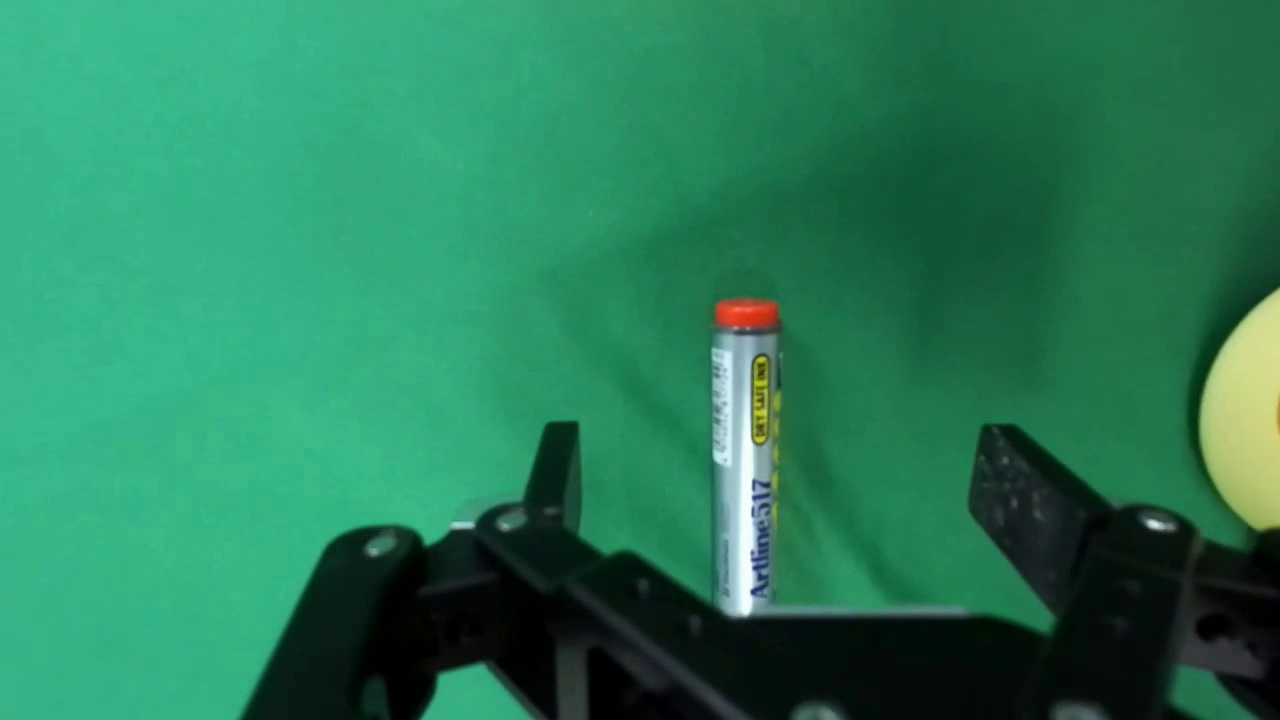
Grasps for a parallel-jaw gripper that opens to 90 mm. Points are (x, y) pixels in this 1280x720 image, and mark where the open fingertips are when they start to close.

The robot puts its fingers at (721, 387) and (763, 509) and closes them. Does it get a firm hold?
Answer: No

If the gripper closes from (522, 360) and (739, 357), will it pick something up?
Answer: No

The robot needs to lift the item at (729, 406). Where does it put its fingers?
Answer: [[674, 452], [811, 448]]

